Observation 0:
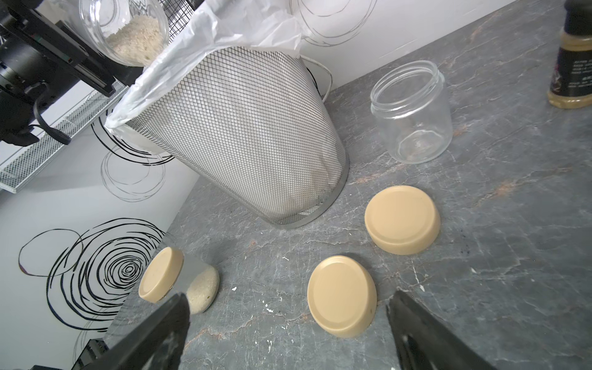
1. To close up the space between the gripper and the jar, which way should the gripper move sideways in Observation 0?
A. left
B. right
B
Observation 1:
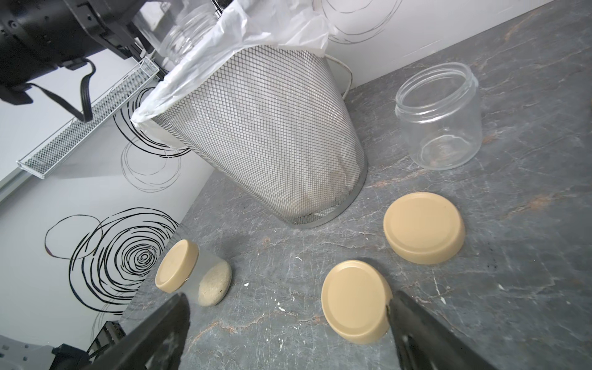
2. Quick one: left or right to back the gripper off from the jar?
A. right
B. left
B
